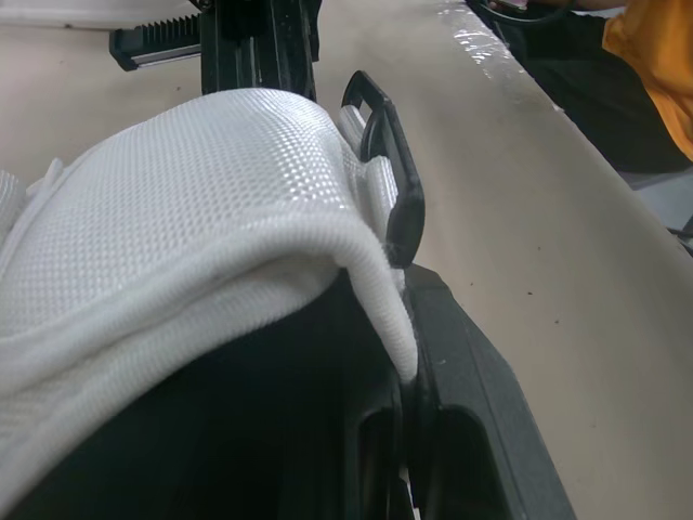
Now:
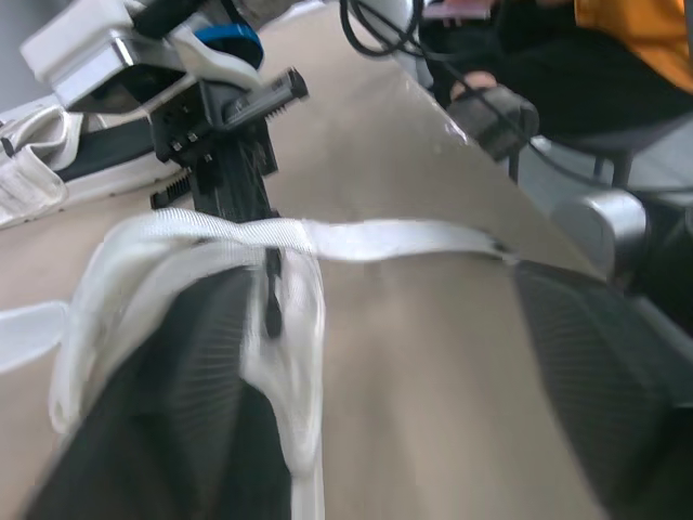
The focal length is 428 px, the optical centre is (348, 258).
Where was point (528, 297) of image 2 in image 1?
on the gripper
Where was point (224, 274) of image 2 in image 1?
on the gripper
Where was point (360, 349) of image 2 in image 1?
hidden
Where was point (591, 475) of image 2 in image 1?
on the gripper
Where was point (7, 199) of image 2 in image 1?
out of view
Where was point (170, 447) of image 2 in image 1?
on the gripper
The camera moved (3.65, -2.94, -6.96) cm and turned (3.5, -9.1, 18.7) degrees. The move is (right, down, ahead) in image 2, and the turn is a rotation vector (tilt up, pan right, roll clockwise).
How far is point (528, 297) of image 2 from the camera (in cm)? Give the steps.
In image 1: it moves with the camera, so can't triangulate
Depth by eye ≈ 9.2 cm
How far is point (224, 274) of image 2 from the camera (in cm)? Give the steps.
In image 1: it moves with the camera, so can't triangulate
Depth by eye ≈ 8.5 cm
